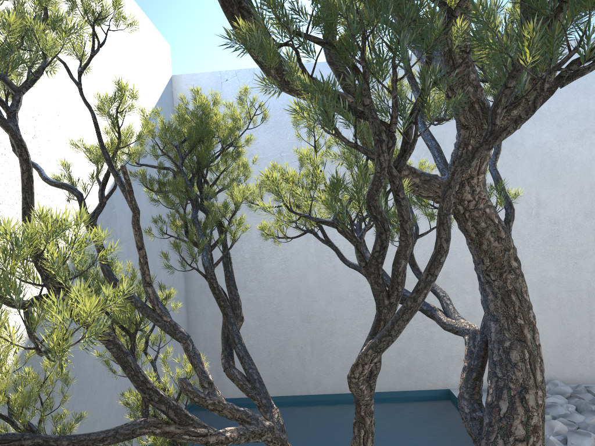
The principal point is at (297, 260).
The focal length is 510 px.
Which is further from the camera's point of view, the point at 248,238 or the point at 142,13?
the point at 248,238

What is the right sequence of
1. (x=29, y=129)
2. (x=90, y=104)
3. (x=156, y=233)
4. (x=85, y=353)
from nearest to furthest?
(x=29, y=129) → (x=85, y=353) → (x=90, y=104) → (x=156, y=233)

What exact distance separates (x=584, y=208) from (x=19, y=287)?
439cm

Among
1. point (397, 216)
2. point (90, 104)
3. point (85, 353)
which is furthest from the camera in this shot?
point (90, 104)

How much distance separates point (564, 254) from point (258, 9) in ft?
13.1

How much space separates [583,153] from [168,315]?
3.93 metres

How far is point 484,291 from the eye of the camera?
1388 mm

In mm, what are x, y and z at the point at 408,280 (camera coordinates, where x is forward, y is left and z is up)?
(4220, -909, -164)

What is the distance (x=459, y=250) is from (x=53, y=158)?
3.07 m

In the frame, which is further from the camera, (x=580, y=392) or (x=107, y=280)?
(x=580, y=392)

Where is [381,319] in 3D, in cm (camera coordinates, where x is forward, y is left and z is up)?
(98, -16, -11)

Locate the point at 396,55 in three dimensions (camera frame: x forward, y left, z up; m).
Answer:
(0.71, -0.14, 0.28)

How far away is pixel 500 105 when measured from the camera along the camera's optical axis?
70cm

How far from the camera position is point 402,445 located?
3193mm

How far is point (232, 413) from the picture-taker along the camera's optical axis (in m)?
1.29

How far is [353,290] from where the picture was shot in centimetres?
425

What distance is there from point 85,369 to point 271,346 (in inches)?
76.3

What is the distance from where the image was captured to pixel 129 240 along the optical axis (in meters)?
3.23

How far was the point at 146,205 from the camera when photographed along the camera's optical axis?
3558 mm

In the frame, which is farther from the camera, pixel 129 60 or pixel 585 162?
pixel 585 162

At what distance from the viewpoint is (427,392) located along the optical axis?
4.22m

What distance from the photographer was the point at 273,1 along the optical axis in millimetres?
748

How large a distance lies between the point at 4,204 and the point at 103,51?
1.41 metres
